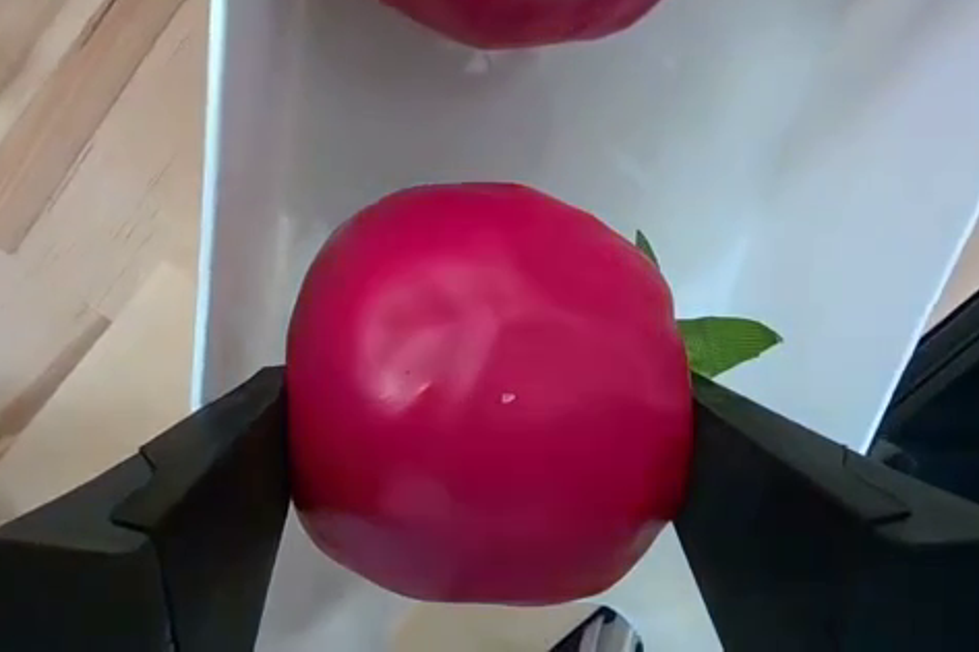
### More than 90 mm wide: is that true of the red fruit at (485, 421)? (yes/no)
No.

